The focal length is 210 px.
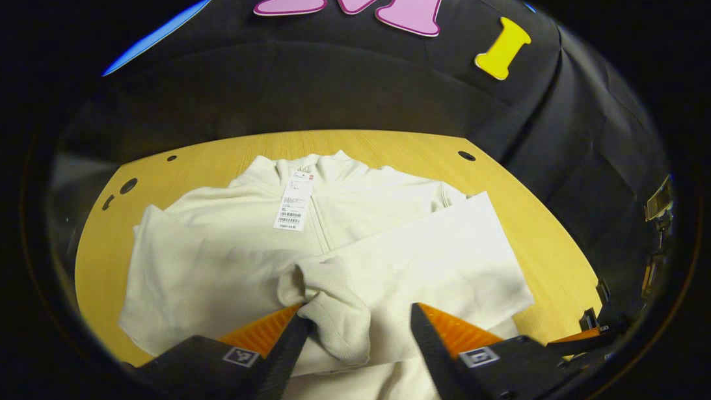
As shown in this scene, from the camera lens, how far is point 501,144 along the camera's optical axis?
596 millimetres

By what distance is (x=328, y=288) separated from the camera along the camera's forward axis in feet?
0.474

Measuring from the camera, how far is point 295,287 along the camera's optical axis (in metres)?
0.156

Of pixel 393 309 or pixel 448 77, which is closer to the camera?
pixel 393 309

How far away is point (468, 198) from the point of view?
285mm

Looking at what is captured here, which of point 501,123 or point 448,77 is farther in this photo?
point 501,123

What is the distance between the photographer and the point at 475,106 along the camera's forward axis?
458mm

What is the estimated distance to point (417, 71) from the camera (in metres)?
0.351

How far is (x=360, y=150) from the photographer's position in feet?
1.296

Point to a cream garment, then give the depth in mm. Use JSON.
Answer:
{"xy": [237, 264], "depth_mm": 180}

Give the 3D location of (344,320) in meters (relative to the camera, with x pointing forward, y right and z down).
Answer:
(0.130, -0.009, 0.100)

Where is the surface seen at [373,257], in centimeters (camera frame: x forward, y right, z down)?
(20.6, 1.9, 6.7)

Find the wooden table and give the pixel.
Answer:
[550,251]

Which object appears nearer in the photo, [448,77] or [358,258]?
[358,258]

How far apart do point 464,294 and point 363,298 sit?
102 mm

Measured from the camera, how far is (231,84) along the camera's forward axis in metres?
0.274

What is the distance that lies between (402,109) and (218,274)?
0.492 metres

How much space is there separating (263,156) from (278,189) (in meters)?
0.121

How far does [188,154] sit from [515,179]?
0.794 meters
